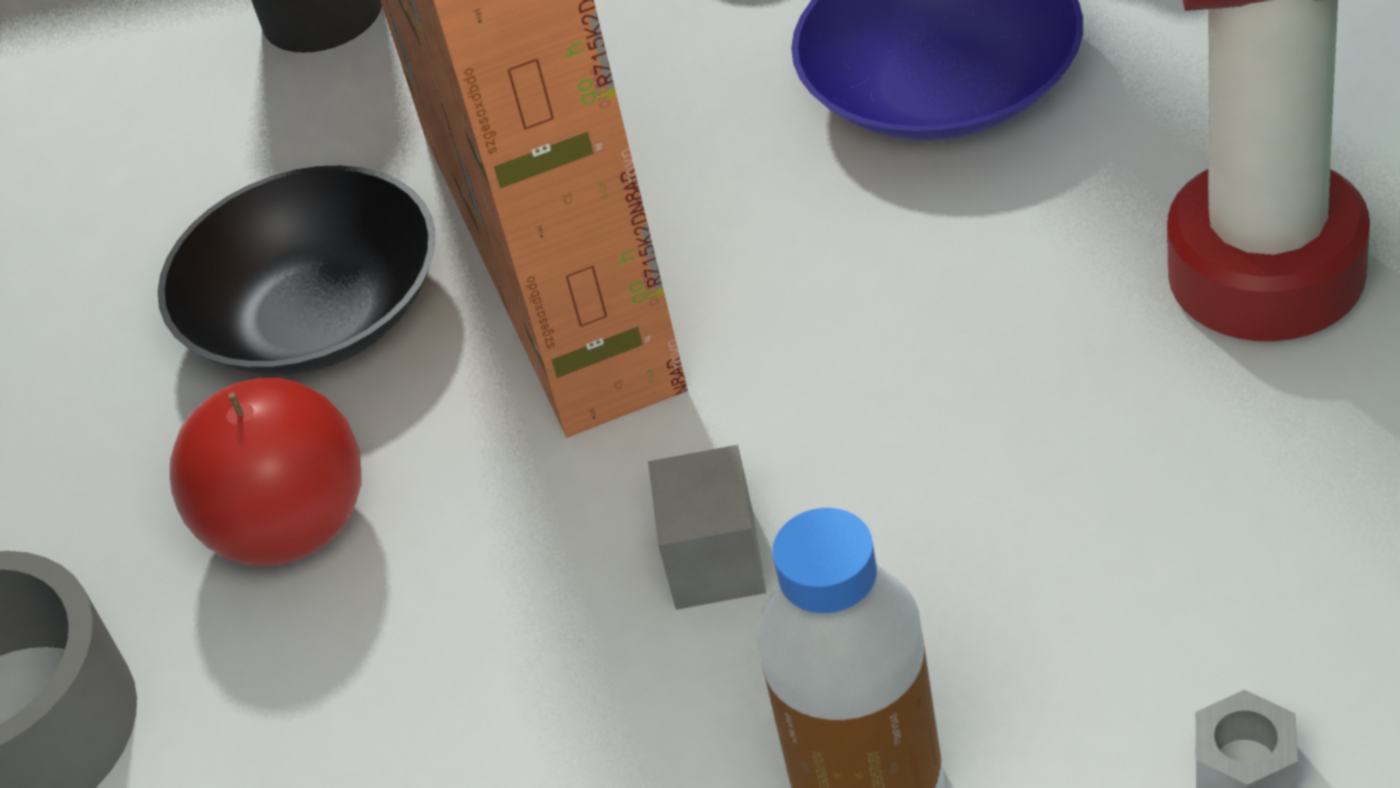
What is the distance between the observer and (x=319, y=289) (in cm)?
100.2

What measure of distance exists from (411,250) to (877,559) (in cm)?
25.7

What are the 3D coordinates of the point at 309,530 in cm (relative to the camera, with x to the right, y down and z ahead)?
(-14.5, 5.1, 87.3)

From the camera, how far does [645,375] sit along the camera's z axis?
0.92m

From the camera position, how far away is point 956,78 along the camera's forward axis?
1.03 m

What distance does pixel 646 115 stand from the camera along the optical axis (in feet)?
3.45

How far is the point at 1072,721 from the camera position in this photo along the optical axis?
80.1cm

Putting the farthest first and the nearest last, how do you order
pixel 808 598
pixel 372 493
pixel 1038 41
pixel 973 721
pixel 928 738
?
pixel 1038 41, pixel 372 493, pixel 973 721, pixel 928 738, pixel 808 598

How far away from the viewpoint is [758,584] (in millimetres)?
855

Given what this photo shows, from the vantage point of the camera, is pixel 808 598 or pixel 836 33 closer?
pixel 808 598

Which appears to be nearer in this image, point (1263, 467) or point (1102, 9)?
point (1263, 467)

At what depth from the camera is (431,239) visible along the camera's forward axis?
97.1 centimetres

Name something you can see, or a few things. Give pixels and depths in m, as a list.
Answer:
- bowl [934, 60]: 1.039 m

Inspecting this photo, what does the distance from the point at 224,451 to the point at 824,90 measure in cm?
31.4

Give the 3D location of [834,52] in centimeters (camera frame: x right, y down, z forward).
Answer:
(5.9, -15.1, 104.0)

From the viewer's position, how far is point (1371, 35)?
1.01 metres

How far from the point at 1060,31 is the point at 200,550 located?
1.389ft

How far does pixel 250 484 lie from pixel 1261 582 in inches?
14.32
